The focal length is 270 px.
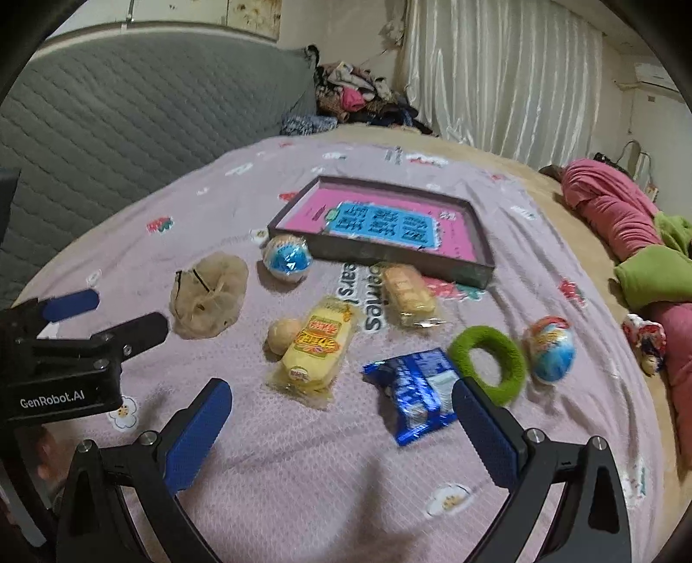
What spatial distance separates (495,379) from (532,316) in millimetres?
124

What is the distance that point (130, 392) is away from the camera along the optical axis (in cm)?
17.1

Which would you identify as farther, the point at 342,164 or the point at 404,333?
the point at 342,164

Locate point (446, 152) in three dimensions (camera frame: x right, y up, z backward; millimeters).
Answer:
(454, 660, -972)

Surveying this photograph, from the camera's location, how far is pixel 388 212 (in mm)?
441

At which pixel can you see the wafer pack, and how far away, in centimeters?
[409,295], 24.6 centimeters

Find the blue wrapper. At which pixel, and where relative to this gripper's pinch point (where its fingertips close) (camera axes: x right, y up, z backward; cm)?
(414, 389), offset (4.8, -2.4, -4.4)

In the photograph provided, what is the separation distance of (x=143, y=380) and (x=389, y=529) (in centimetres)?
22.9

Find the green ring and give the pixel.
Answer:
[486,364]

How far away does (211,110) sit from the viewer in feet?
2.215

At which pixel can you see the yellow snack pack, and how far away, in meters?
[318,346], 0.199 meters

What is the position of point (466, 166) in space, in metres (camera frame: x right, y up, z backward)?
(0.418, 0.463, -0.752)

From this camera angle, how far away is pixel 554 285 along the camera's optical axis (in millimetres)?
312

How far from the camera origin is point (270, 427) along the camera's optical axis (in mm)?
168

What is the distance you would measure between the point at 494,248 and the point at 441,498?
0.376 meters

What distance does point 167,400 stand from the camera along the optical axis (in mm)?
174

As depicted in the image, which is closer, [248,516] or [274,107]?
[248,516]

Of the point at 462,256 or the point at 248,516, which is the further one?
the point at 462,256

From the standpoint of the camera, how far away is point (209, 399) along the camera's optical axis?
0.289 ft

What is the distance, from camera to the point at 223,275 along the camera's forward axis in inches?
9.55

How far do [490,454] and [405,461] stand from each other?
100 mm
